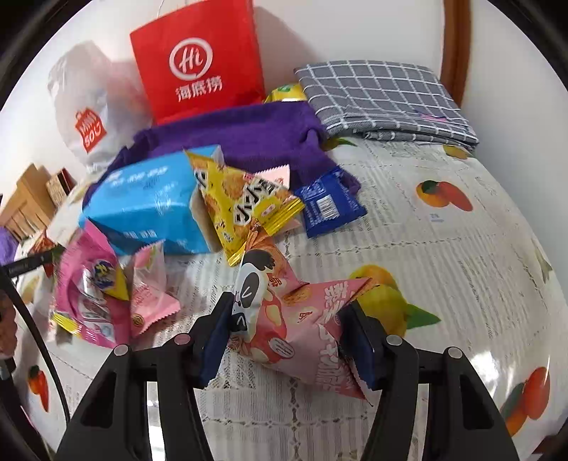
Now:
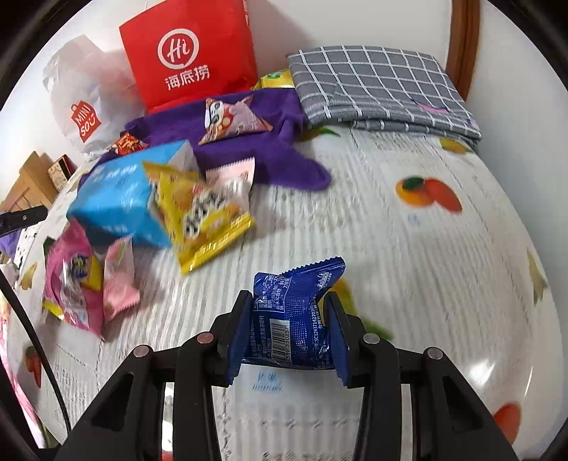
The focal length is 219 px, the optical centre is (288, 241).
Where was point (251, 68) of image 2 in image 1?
[260, 82]
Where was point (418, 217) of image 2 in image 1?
[439, 216]
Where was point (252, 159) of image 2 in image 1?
[286, 165]
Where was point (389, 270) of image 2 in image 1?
[425, 261]
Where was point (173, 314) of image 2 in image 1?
hidden
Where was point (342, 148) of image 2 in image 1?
[361, 156]
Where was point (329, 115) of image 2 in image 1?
[346, 126]
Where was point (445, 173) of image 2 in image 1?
[454, 177]
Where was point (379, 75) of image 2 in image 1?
[383, 88]
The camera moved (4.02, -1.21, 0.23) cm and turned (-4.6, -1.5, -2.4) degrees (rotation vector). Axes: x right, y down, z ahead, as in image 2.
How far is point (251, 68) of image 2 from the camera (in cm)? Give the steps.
Match in image 1: (260, 82)
Lens distortion: too large to triangulate
Estimated depth ~ 31.8 cm
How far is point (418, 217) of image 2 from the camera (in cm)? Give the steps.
Match in image 1: (439, 216)
Lens distortion: too large to triangulate
Estimated depth ~ 17.2 cm
